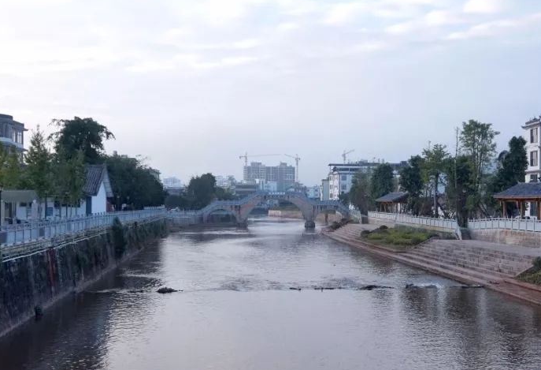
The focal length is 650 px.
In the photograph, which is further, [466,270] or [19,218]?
[19,218]

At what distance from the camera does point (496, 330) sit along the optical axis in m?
26.7

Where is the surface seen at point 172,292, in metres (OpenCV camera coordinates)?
(-5.76, 6.30, 38.64)

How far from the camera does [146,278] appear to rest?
45.8 metres

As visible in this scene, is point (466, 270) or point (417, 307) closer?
point (417, 307)

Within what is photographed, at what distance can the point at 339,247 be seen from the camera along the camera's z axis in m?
77.1

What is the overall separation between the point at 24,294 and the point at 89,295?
30.1 ft

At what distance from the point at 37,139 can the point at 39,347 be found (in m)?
29.6

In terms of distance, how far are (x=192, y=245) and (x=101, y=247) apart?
29.4 metres

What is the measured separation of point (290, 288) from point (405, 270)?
44.1ft

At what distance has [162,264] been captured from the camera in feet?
183

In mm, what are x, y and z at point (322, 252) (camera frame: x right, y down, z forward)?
(5571, 7152, 69282)

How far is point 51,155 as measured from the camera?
172ft

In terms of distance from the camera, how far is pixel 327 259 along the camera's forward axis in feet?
196

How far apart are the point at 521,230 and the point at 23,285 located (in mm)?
35214

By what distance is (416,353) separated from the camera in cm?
2311

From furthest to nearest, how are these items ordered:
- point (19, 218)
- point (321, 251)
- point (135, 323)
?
1. point (321, 251)
2. point (19, 218)
3. point (135, 323)

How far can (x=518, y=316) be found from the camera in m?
29.4

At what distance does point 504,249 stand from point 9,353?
34162 mm

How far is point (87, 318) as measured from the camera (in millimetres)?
30837

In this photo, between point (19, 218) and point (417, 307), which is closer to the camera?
point (417, 307)

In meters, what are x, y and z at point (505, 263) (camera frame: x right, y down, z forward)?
(15.17, 5.04, 41.30)

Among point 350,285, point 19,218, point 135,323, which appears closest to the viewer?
point 135,323
